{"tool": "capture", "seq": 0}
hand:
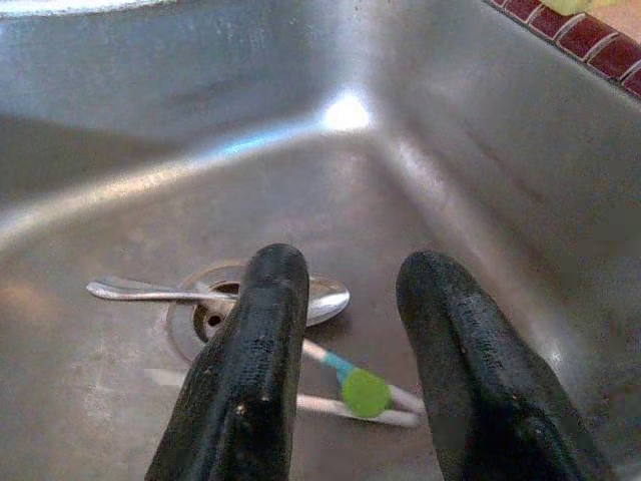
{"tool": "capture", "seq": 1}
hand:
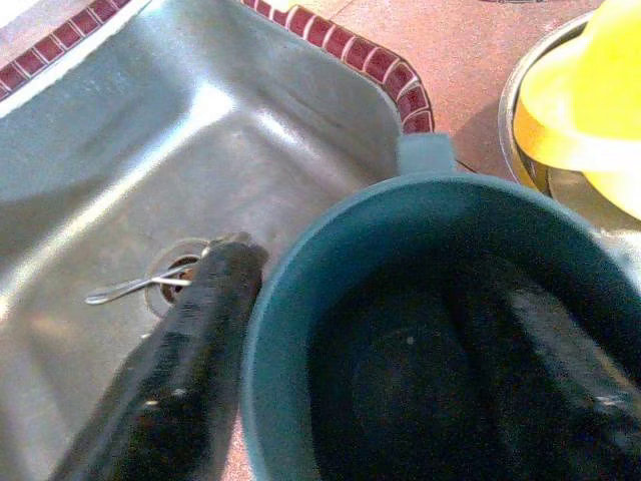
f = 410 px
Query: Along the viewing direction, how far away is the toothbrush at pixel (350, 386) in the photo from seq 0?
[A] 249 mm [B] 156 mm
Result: A
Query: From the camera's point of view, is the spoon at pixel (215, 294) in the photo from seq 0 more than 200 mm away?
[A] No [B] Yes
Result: B
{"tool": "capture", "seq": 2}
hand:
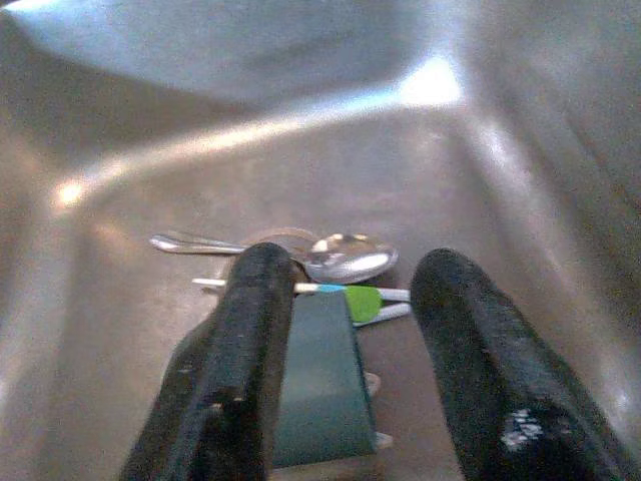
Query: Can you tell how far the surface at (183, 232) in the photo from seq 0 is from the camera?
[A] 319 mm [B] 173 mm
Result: A
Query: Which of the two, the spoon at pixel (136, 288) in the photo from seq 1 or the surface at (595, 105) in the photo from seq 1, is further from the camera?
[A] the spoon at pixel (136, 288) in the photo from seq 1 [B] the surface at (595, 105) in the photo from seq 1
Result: A
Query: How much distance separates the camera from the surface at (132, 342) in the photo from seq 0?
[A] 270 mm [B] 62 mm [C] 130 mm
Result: A
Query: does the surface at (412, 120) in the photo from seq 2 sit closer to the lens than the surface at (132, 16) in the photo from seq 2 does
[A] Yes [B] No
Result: B
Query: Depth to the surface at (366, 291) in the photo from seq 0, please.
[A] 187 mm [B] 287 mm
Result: B
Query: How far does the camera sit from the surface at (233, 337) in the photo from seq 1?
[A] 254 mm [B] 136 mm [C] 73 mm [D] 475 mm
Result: C
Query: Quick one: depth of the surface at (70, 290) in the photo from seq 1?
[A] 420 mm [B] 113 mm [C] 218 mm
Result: A
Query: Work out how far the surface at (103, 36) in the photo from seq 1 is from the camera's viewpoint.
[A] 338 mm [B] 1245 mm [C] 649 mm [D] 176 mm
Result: A
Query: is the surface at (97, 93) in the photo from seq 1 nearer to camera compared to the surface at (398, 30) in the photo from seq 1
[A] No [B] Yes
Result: A
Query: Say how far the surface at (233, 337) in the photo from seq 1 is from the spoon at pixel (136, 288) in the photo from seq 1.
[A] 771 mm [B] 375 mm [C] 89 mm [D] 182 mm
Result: B
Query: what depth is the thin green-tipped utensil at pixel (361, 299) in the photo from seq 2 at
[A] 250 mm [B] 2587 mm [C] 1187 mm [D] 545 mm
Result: A
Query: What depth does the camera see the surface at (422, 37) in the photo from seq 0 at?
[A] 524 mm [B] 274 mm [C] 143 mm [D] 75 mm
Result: B
